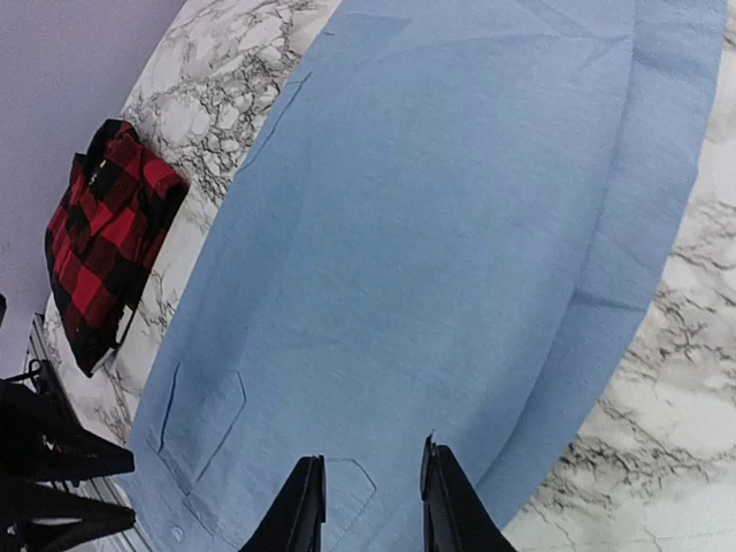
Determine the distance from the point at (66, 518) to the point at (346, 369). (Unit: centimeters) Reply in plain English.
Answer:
The point at (66, 518) and the point at (346, 369) sit about 16.1 centimeters from each other.
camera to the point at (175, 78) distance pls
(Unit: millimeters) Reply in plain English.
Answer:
Seen from the camera, the point at (175, 78) lies at a depth of 392 millimeters.
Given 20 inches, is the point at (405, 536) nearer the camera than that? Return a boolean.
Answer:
true
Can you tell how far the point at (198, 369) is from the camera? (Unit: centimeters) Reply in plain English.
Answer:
Seen from the camera, the point at (198, 369) lies at a depth of 25.4 centimeters.
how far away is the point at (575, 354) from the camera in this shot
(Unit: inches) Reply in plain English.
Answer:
The range from the camera to the point at (575, 354) is 5.9 inches.
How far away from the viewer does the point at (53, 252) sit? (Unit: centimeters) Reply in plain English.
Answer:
The point at (53, 252) lies at roughly 39.6 centimeters from the camera.
